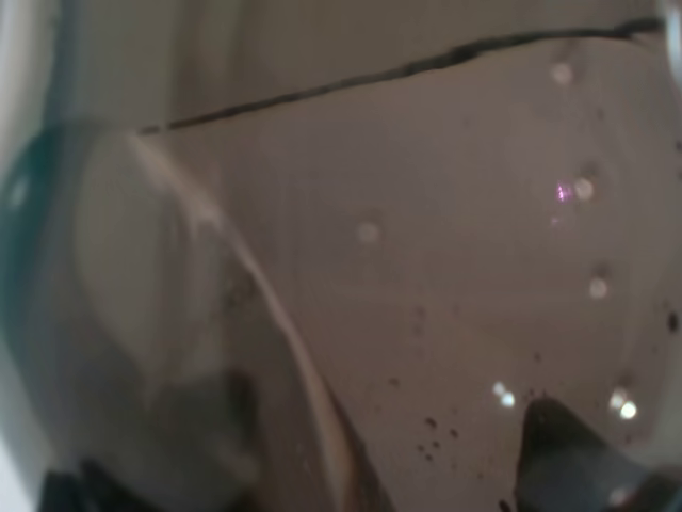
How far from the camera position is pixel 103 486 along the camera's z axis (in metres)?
0.087

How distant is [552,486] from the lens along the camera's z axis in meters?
0.102

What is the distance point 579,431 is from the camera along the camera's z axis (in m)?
0.104

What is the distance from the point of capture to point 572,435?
0.102 metres
